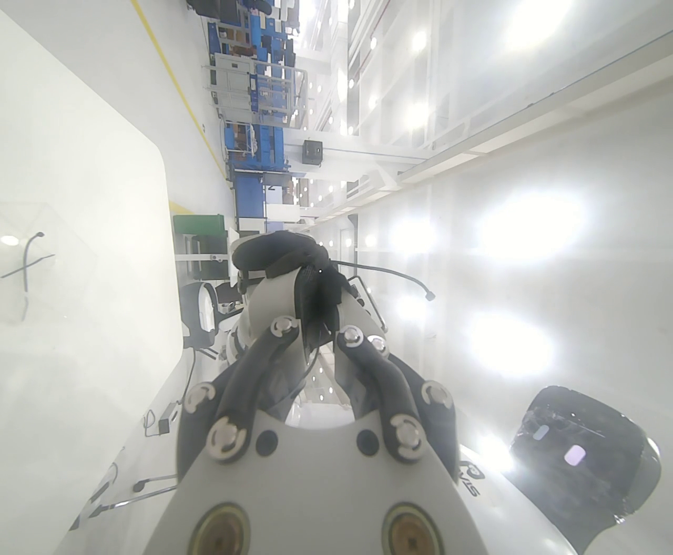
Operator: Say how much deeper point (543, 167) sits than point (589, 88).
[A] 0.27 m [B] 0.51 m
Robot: [B]
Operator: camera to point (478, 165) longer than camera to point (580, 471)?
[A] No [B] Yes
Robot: [B]
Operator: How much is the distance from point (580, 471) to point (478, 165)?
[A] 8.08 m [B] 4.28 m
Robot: [B]
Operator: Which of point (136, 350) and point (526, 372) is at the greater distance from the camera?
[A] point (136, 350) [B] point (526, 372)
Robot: [B]
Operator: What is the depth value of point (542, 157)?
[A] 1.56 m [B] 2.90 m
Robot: [B]
